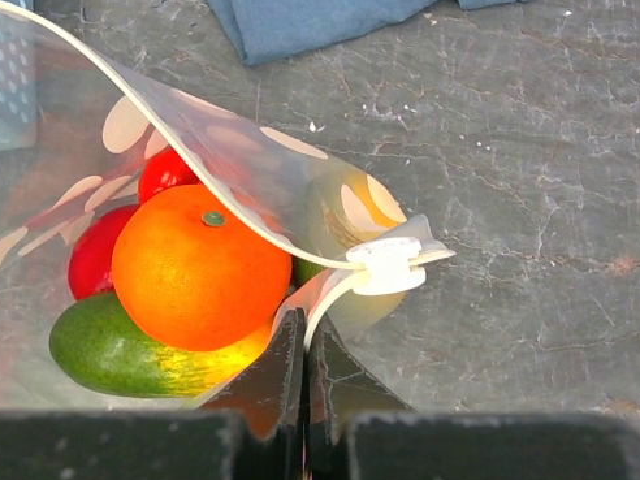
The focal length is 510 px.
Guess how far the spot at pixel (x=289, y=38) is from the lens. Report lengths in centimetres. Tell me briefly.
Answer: 37.6 cm, roughly.
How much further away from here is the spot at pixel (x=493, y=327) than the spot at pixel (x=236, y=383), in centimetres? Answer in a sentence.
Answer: That's about 26.4 cm.
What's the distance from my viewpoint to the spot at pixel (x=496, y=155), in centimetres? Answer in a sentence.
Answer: That's 37.9 cm.
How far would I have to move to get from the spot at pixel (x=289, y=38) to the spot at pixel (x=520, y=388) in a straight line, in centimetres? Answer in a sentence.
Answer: It comes to 29.9 cm.
